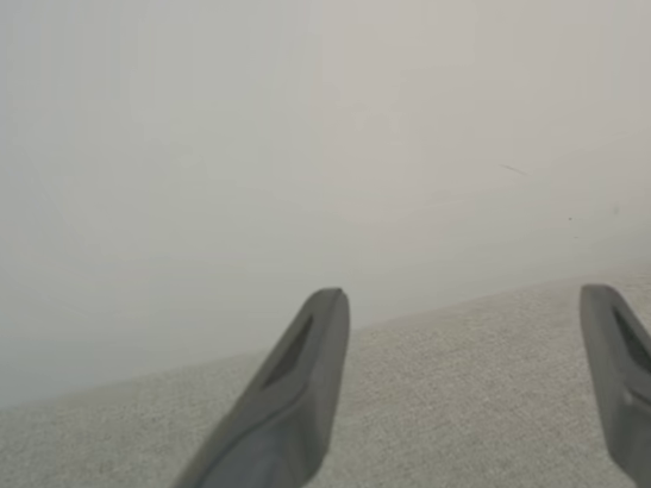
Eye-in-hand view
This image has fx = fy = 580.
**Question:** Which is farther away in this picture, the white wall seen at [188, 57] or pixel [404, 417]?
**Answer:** The white wall seen at [188, 57], it's more distant.

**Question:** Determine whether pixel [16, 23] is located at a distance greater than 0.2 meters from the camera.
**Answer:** Yes.

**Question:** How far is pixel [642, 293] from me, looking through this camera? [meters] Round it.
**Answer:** Approximately 0.31 meters.

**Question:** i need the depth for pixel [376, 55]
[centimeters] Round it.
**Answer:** 45 centimeters or so.

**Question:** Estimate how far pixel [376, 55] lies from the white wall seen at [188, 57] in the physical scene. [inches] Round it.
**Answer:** I'd say 5 inches.

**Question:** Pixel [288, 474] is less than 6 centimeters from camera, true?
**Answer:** No.

